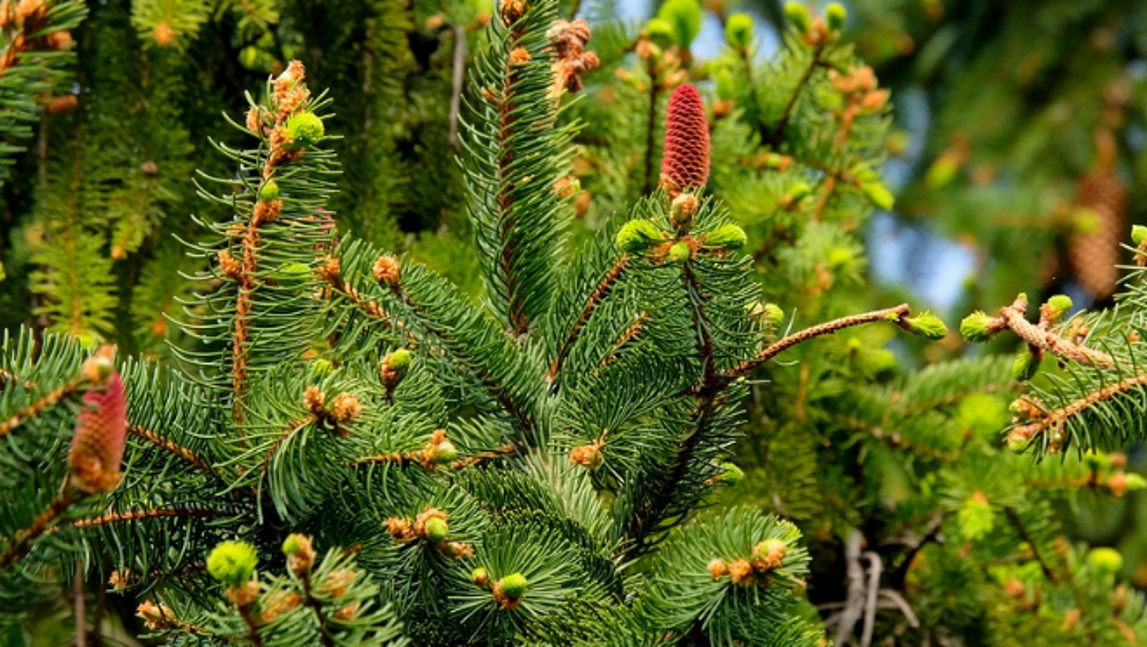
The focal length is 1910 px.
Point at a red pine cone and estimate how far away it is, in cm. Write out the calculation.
Position in the image: (100, 438)
Opposite edges: (89, 492), (112, 374)
Apparent size = √((112 − 89)² + (492 − 374)²) = 120 px
Real size ≈ 4.0 cm
Depth = focal length × real size ÷ apparent size = 1910 × 4.0 ÷ 120 = 63.7 cm
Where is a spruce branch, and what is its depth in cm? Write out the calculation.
Position in the image: (816, 333)
Opposite edges: (722, 375), (907, 304)
Apparent size = √((907 − 722)² + (375 − 304)²) = 198 px
Real size ≈ 7.4 cm
Depth = focal length × real size ÷ apparent size = 1910 × 7.4 ÷ 198 = 71.4 cm
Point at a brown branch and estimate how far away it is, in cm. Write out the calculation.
Position in the image: (508, 189)
Opposite edges: (511, 32), (515, 332)
Apparent size = √((515 − 511)² + (332 − 32)²) = 300 px
Real size ≈ 12.6 cm
Depth = focal length × real size ÷ apparent size = 1910 × 12.6 ÷ 300 = 80.2 cm
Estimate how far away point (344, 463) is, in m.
0.682
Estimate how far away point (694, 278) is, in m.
0.706
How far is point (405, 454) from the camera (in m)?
0.691
